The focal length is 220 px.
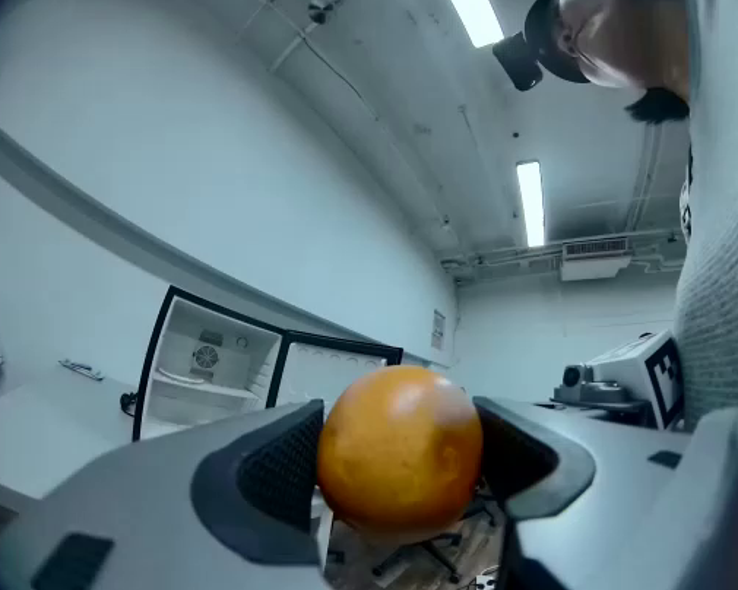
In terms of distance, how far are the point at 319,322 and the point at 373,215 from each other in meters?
1.20

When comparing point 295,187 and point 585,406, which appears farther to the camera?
point 295,187

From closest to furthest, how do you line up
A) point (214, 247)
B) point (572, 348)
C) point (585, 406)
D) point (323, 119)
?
point (585, 406) → point (214, 247) → point (323, 119) → point (572, 348)

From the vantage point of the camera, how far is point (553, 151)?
1.49 metres

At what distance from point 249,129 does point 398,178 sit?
1.50 m

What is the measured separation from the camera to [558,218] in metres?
2.10

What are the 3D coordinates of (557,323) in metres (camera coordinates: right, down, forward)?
(2.647, 0.422, 2.448)

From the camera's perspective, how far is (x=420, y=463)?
69mm

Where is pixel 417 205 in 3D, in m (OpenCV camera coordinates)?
(0.555, -1.074, 2.458)

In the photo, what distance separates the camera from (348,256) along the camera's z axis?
74.75 inches

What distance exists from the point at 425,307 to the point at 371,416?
279.5 centimetres

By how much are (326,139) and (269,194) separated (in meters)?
0.87

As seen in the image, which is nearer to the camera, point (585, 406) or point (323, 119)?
point (585, 406)

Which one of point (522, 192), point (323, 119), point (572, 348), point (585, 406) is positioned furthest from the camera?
point (572, 348)

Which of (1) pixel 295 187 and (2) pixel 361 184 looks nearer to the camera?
(1) pixel 295 187

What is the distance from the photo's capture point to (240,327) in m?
0.75

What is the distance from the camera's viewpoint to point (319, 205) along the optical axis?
1.70 m

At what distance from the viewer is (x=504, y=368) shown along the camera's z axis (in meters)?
2.70

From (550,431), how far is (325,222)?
1847 millimetres

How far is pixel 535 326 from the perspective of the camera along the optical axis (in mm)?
2634

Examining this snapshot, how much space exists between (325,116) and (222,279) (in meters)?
1.71

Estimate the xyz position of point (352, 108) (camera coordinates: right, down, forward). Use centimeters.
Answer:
(-19.3, -166.4, 163.8)

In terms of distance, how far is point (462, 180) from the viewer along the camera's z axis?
7.090ft
